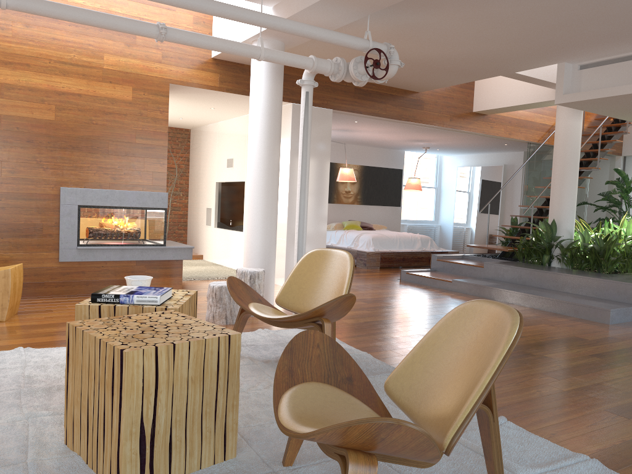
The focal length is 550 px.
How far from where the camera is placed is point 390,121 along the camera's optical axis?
8313 millimetres

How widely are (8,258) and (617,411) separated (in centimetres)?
512

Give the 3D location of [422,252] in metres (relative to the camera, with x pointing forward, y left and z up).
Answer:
(9.84, -1.91, -0.27)

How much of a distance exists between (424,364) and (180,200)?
27.1 ft

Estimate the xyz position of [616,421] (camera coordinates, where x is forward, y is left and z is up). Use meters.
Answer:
(2.84, -1.56, -0.96)

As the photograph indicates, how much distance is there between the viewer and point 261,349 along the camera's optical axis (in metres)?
3.89

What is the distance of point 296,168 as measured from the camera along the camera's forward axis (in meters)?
6.81

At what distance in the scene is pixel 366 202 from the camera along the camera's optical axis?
1195 cm

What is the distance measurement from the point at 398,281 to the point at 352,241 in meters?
2.30

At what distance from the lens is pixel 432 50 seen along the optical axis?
225 inches

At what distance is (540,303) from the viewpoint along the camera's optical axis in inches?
238

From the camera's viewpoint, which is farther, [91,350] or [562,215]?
[562,215]

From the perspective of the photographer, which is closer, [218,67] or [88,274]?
[88,274]

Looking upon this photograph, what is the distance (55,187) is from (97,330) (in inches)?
147

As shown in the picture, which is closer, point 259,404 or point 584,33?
point 259,404

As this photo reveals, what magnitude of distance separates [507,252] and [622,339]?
12.4 feet

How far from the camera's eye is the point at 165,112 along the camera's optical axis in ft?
19.3

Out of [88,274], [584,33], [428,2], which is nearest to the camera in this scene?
[428,2]

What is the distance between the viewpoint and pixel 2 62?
504cm

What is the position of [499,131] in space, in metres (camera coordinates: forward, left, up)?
(8.78, -2.95, 1.69)

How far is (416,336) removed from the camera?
4.51m

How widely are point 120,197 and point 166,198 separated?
19.1 inches

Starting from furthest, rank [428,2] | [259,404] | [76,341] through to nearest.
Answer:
[428,2] → [259,404] → [76,341]
